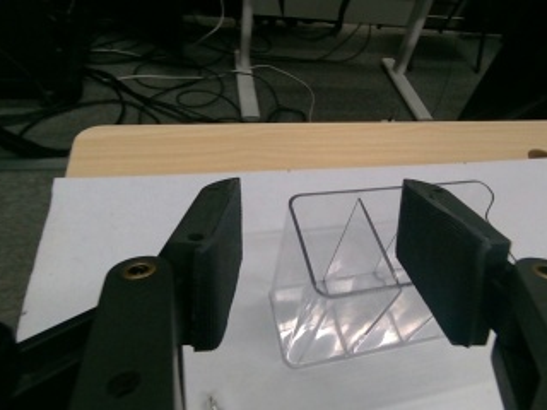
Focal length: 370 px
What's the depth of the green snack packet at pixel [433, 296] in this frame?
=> I can't see the green snack packet here.
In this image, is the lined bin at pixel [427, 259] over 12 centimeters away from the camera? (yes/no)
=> I can't see the lined bin here.
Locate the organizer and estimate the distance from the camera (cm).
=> [344, 282], 28.4 centimeters
